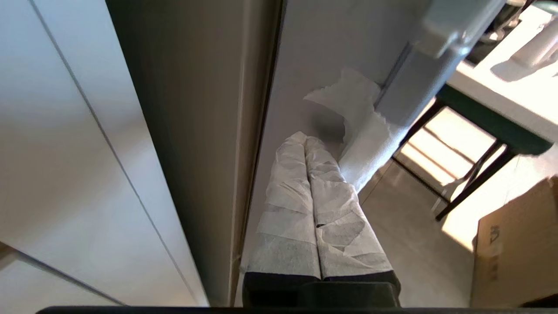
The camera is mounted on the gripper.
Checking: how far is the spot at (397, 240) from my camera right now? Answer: Maybe 132.2 centimetres.
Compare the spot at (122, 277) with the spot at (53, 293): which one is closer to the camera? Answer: The spot at (53, 293), I think.
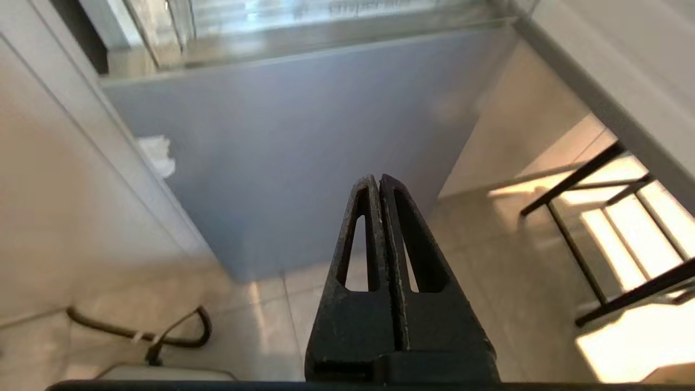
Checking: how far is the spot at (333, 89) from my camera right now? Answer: Maybe 52.8 centimetres.
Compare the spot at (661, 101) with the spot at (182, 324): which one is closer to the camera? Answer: The spot at (661, 101), I think.
